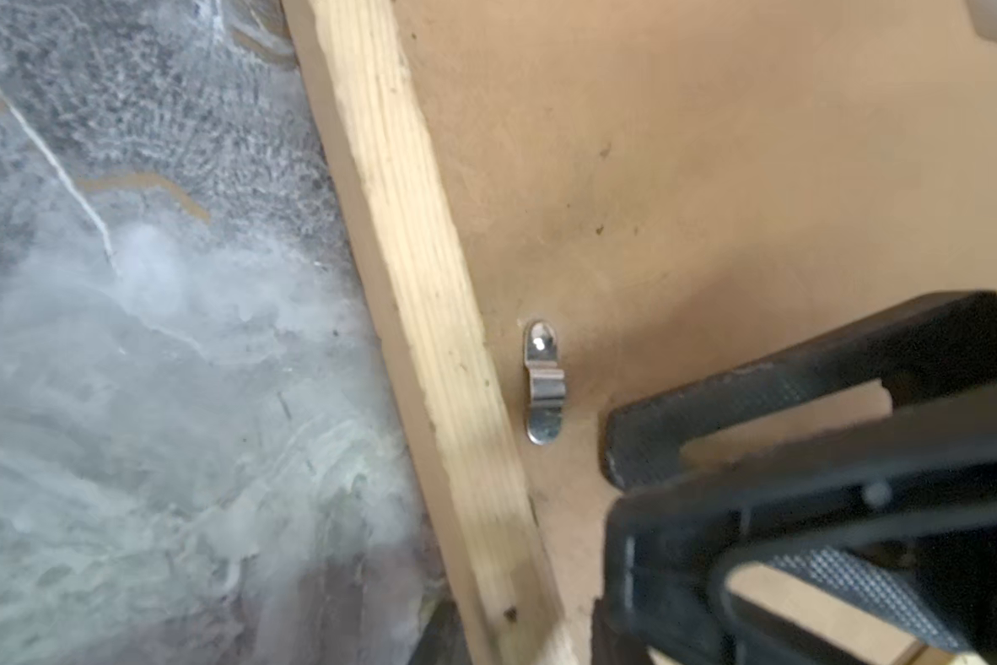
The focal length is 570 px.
Is the small metal clip at 540,355 less than 78 millimeters from where the fingers end? Answer: yep
